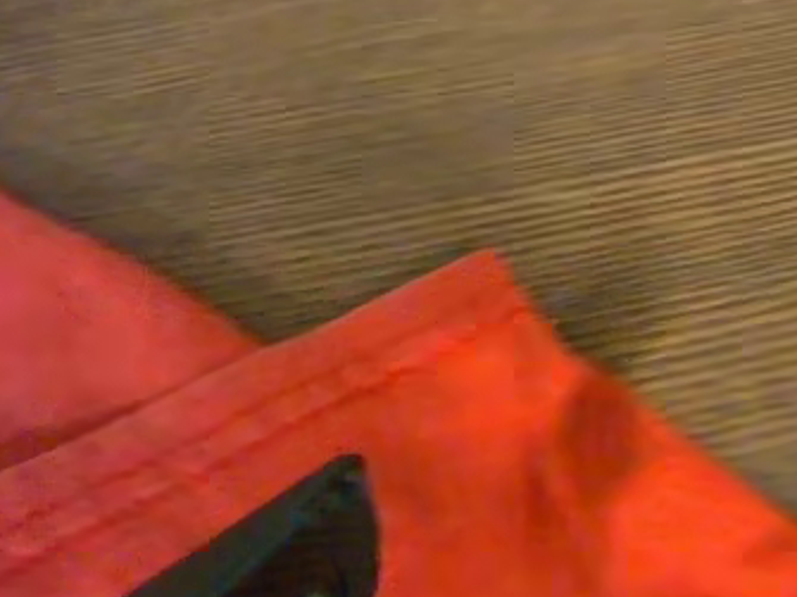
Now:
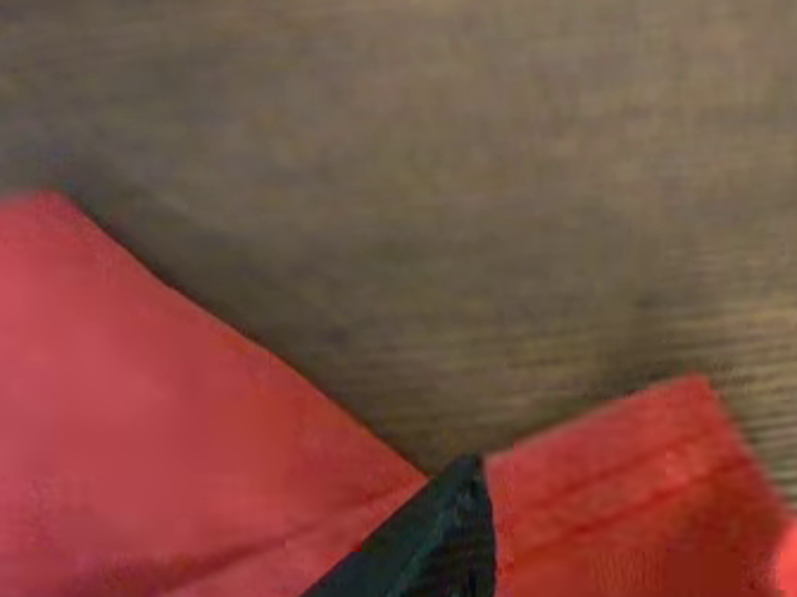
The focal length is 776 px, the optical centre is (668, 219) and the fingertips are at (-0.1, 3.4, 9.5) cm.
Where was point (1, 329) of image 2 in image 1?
out of view
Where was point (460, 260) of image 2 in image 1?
[286, 171]
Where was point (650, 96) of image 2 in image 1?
[445, 24]
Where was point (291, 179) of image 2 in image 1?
[130, 112]
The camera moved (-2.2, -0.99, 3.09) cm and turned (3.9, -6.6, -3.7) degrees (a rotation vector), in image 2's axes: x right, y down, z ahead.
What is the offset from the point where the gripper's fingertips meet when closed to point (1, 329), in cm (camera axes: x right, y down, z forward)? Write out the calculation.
In image 1: out of view, so can't triangulate
Depth ≈ 11.6 cm
Right of the camera = (x - centre x) · depth / focal length = (1 - 668) · 11.6 / 776 = -10.0 cm
Down from the camera = (y - centre y) · depth / focal length = (329 - 219) · 11.6 / 776 = 1.6 cm
From the fingertips = (right, down, depth) - fingertips = (-10.0, 1.6, 11.6) - (-0.1, 3.4, 9.5) = (-9.9, -1.8, 2.1) cm
Is that point where the fingertips would close? no
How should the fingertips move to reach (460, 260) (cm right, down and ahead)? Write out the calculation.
In image 1: (286, 171)
Lens distortion: small
Without the rotation = (286, 171) rotated by (-3.9, 6.6, 3.7) degrees = (394, 204)
Disparity in x = 394 - 460 = -66 px
Pixels from centre = 394 - 668 = -274 px
Depth = (focal length · move right - pixels from centre · move ahead) / disparity = (776 · (-2.2) - (-274) · 3.09) / (-66) = (-1707.2 - (-846.66)) / (-66) = -860.54 / (-66) = 13.0 cm
Right of the camera = (x - centre x) · depth / focal length = (460 - 668) · 13.0 / 776 = -3.5 cm
Down from the camera = (y - centre y) · depth / focal length = (260 - 219) · 13.0 / 776 = 0.7 cm
From the fingertips = (right, down, depth) - fingertips = (-3.5, 0.7, 13.0) - (-0.1, 3.4, 9.5) = (-3.4, -2.7, 3.5) cm
Is that point where the fingertips would close? no
